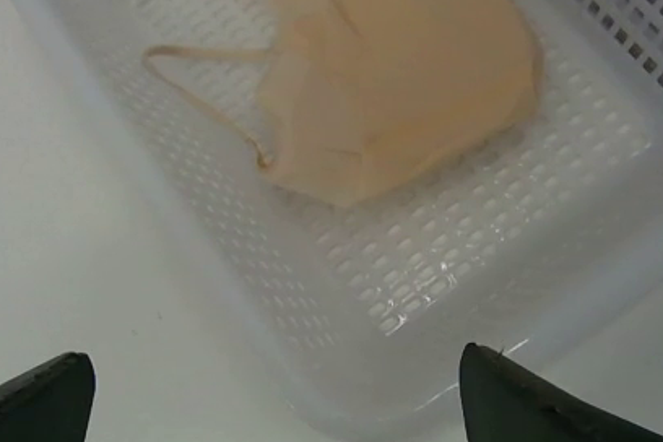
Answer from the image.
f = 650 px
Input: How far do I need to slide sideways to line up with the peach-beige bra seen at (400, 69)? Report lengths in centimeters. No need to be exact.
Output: 6 cm right
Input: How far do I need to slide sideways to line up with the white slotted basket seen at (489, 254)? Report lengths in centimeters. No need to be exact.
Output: 11 cm right
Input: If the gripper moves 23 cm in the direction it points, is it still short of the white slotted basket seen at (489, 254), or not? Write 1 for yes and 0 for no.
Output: 0
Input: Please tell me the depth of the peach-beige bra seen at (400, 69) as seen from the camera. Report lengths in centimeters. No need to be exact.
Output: ~31 cm
